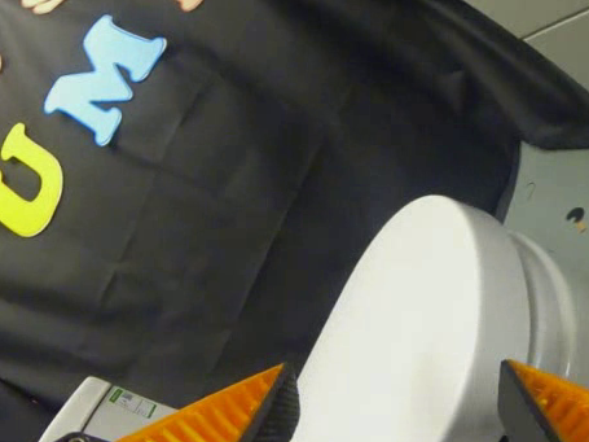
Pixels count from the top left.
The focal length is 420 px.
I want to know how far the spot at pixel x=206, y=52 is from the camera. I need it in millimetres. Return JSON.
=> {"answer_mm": 1097}
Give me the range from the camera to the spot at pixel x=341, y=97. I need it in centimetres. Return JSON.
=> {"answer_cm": 108.5}
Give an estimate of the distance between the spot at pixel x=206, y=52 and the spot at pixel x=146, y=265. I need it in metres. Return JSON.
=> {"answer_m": 0.676}
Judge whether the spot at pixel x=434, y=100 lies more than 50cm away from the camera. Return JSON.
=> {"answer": true}
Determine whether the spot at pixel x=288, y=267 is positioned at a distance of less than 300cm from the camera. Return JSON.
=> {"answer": true}
